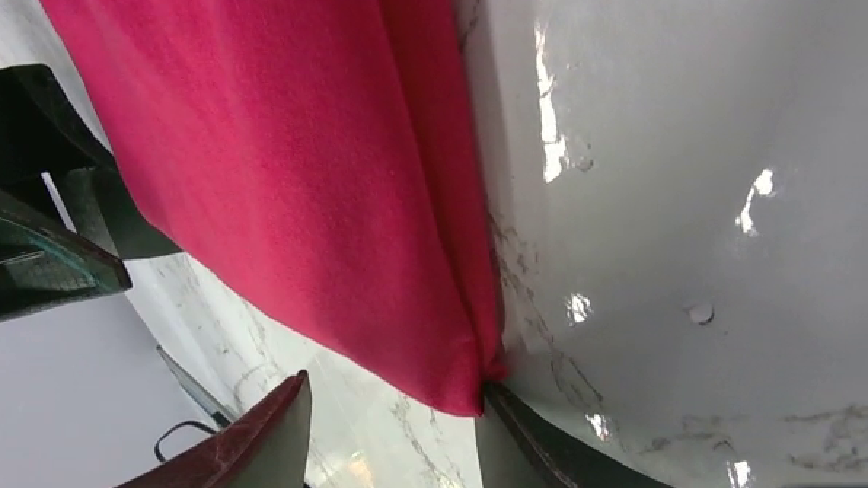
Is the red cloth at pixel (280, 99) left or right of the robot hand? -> left
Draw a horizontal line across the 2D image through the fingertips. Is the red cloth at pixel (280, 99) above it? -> yes
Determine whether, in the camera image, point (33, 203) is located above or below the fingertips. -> above
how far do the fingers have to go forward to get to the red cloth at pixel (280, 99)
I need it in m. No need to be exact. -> about 0.01 metres
